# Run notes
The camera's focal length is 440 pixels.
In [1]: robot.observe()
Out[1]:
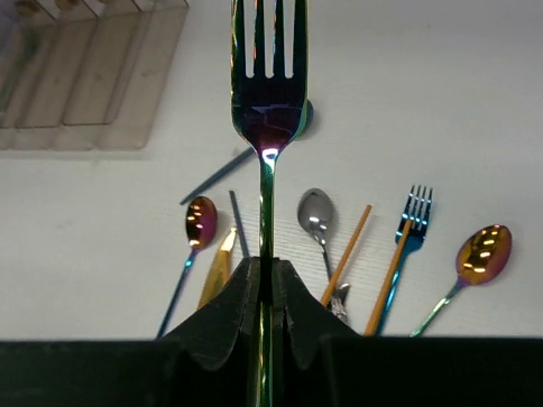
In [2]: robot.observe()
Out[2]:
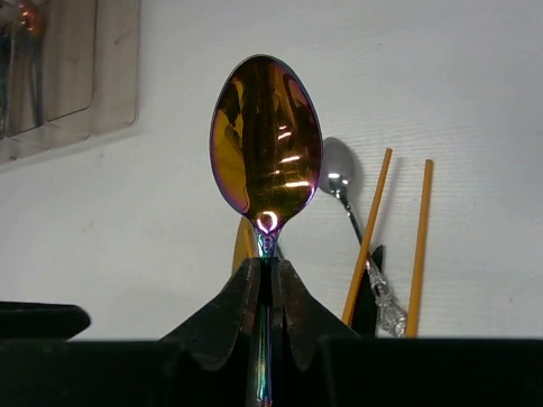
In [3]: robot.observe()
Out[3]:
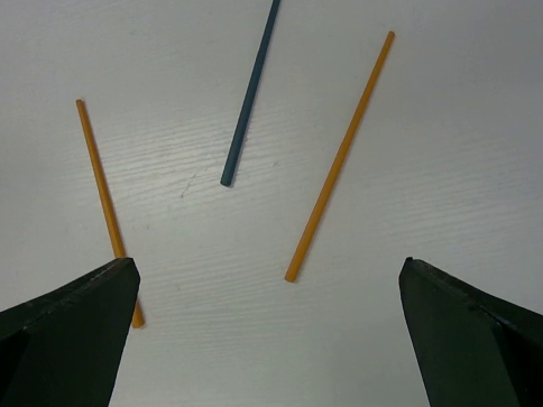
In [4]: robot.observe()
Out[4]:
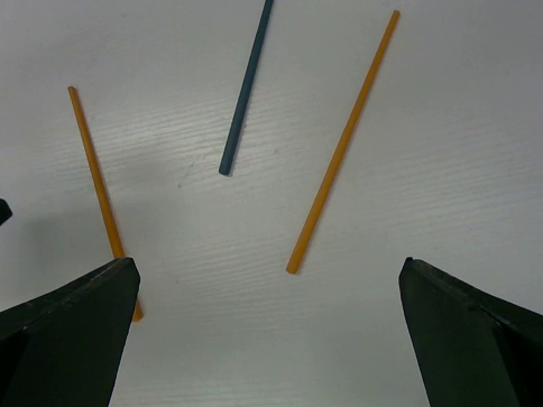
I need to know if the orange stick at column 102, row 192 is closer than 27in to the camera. Yep.
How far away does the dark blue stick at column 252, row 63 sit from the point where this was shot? 12.2in.
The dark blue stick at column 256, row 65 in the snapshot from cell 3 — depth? 12.7in.
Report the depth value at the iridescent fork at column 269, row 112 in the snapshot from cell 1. 5.1in.
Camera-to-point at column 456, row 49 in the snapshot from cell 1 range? 17.4in.
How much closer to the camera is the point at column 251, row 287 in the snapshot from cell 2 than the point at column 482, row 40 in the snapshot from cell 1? 12.7in.
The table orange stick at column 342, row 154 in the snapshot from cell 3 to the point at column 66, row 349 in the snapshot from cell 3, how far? 9.3in.
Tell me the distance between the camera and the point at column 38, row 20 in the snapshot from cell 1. 27.0in.
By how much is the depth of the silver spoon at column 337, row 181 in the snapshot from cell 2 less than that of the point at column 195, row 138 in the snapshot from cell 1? 6.6in.
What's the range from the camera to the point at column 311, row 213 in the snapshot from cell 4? 11.6in.
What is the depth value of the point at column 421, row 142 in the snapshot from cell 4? 11.2in.
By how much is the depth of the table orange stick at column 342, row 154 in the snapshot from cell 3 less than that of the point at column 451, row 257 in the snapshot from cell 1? 2.6in.
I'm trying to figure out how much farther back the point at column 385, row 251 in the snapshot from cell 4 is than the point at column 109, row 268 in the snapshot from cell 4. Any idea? 6.1in.
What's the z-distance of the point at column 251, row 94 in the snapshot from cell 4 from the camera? 12.2in.
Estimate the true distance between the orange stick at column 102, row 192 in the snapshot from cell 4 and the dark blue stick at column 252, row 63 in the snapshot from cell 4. 5.7in.
